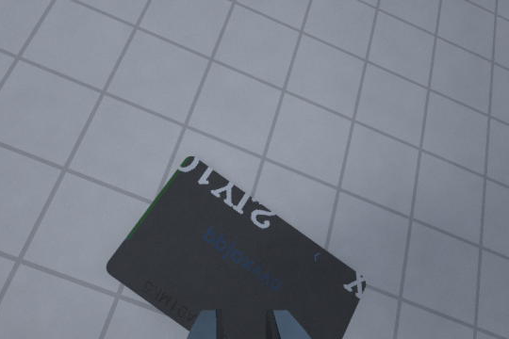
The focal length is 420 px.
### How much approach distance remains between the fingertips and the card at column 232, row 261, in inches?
1.4 inches

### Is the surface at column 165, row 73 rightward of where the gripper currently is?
No

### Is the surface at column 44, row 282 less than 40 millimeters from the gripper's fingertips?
No

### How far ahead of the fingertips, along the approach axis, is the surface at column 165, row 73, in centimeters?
7.2 centimeters

